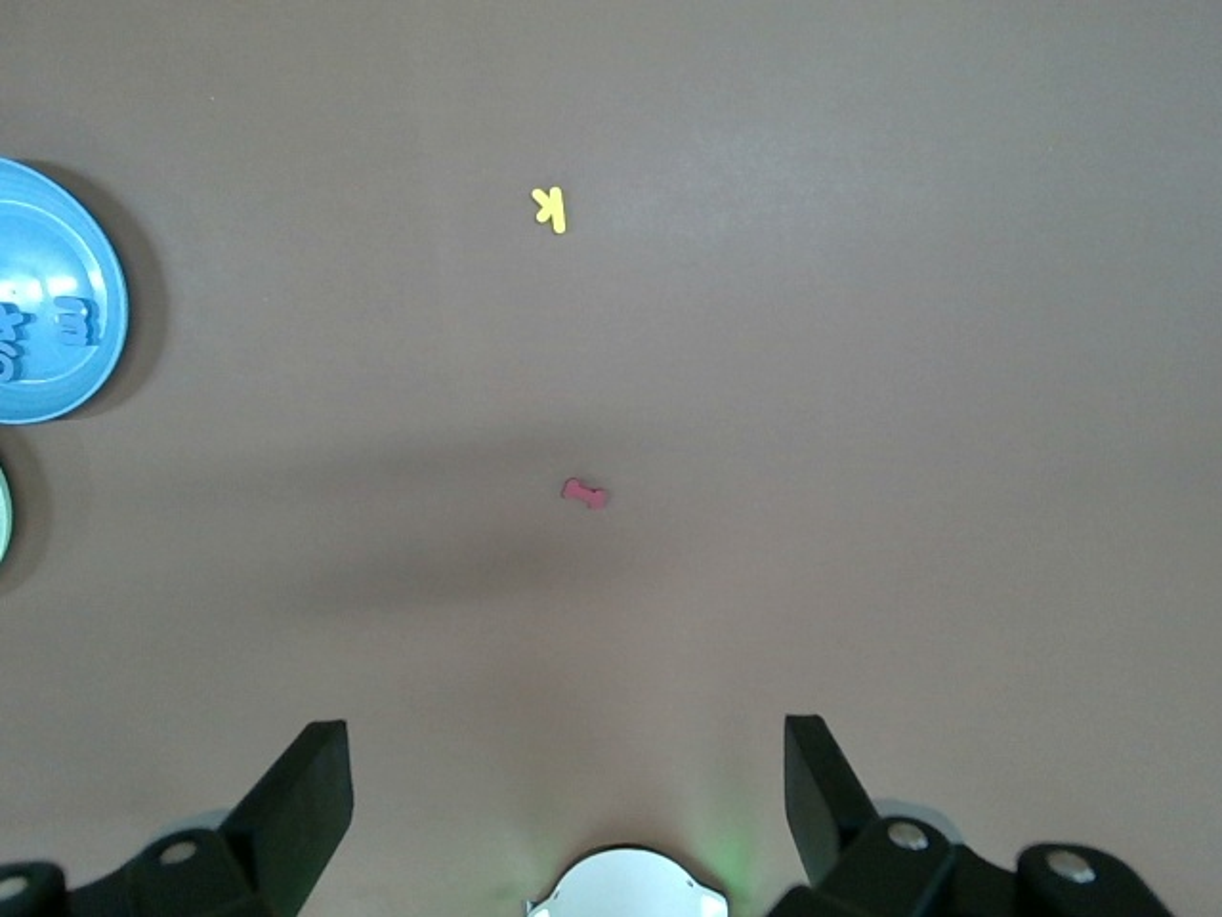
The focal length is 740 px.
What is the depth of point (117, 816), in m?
0.680
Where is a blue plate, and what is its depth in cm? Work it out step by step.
Position in the image: (62, 276)
Opposite edges: (63, 190), (63, 413)
Apparent span = 413 − 190 = 223 px
Real span ≈ 16.7 cm
Distance from the camera = focal length × real span / apparent span = 740 × 16.7 / 223 = 55.4 cm
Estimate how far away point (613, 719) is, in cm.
65.8
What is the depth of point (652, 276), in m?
0.572
